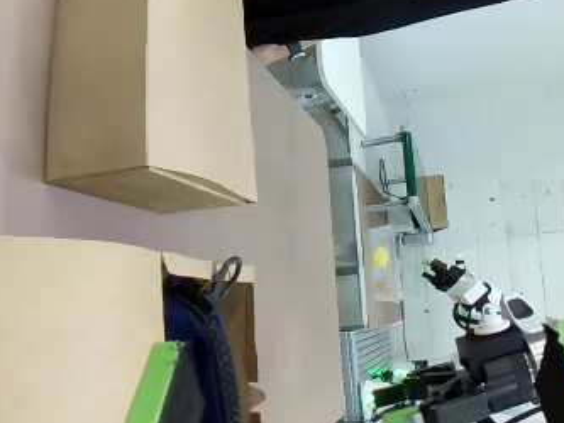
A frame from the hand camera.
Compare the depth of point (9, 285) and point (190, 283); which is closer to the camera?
point (9, 285)
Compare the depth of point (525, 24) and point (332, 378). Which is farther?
point (525, 24)
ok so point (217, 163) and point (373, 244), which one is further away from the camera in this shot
point (373, 244)
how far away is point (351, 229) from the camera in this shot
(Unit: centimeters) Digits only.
224.7
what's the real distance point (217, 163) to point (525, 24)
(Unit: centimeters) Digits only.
308.4
